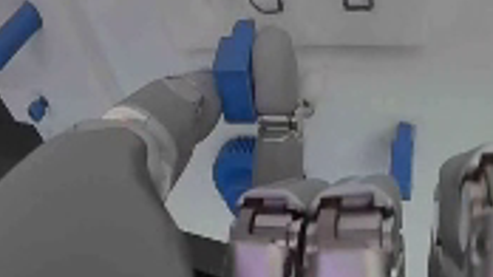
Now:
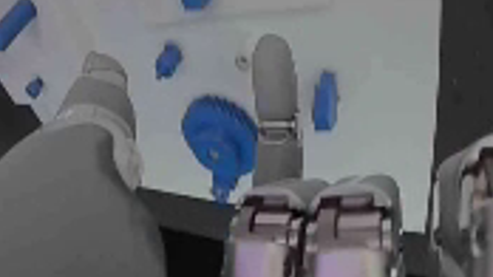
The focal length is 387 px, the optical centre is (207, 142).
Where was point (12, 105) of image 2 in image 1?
[14, 123]
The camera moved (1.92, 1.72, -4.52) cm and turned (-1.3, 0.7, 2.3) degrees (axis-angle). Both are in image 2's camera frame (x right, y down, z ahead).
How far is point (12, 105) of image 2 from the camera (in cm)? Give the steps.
In image 1: (14, 123)
Lens distortion: too large to triangulate
Depth by eye ≈ 41.7 cm
